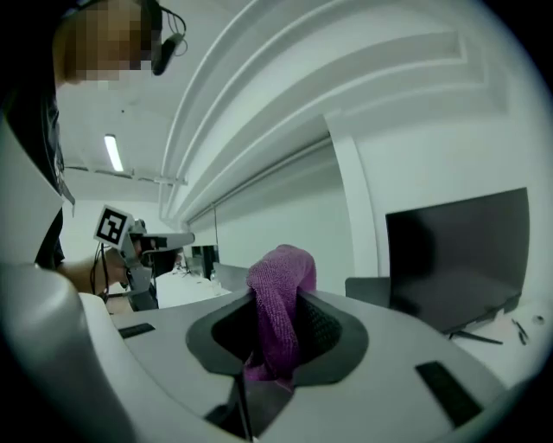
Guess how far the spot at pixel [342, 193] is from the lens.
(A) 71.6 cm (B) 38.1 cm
(A)
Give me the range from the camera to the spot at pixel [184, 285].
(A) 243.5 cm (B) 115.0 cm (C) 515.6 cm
(B)
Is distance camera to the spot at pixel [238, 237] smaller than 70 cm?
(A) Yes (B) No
(B)
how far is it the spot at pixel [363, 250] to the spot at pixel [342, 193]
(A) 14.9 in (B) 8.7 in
(A)
